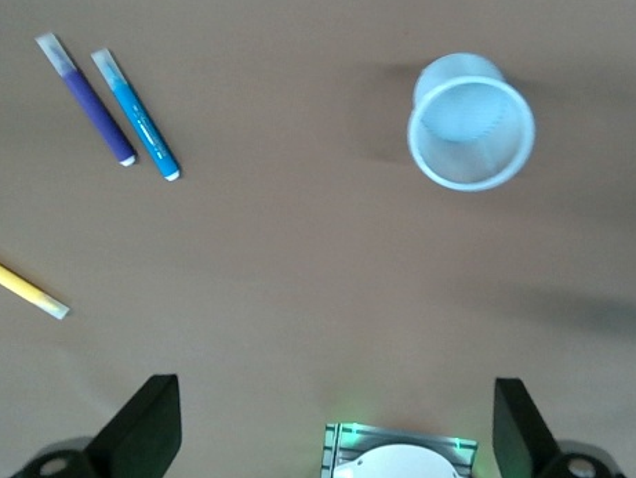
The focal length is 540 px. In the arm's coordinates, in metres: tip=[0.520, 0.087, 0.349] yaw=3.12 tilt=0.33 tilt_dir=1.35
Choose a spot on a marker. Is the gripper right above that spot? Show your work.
Marker: pixel (73, 78)
Spot straight below the gripper: (388, 96)
Error right in the picture ≈ -0.285 m
Error up in the picture ≈ 0.017 m
Picture right, in the arm's axes = (cos(yaw), sin(yaw)) = (cos(3.12), sin(3.12)) = (-1.000, 0.022)
Picture up, in the arm's axes = (-sin(yaw), cos(yaw)) = (-0.022, -1.000)
Move = error right × picture right + error up × picture up = -0.285 × (-1.000, 0.022) + 0.017 × (-0.022, -1.000) = (0.285, -0.023) m
Goal = tip + move = (0.520, 0.087) + (0.285, -0.023) = (0.805, 0.064) m
Distance to move = √(0.285² + (-0.023)²) = 0.286 m
Lined up (within 0.02 m)? 0.286 ≥ 0.02, so no
